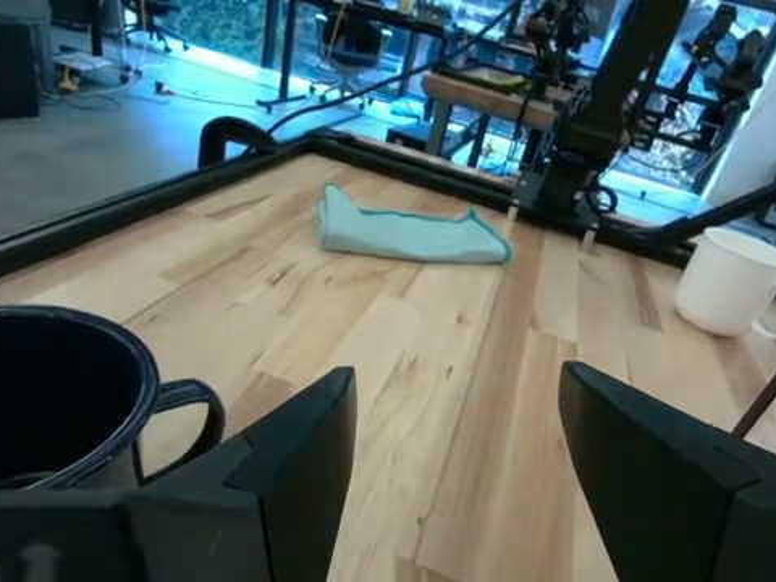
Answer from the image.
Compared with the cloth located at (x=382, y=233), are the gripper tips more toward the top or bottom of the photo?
bottom
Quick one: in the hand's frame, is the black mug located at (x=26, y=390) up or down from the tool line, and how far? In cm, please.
down by 5.3 centimetres
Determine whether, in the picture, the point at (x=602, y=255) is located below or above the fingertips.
above
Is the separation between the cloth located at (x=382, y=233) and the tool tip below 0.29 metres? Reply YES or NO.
NO
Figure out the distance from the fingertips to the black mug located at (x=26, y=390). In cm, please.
19.6 centimetres
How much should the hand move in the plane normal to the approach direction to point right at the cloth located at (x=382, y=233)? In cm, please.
left by 3.8 centimetres; down by 6.8 centimetres
